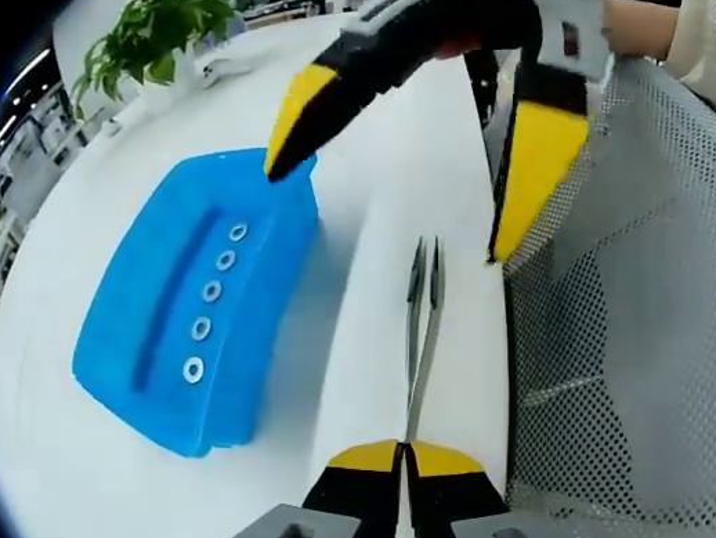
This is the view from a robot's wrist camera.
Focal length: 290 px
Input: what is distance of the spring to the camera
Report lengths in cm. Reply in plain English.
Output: I can't answer that: there isn't a spring in the photo.
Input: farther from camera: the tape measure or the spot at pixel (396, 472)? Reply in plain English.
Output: I don't see any tape measure in this image.
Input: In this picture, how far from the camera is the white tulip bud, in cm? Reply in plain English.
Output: I don't see the white tulip bud anywhere in the frame.
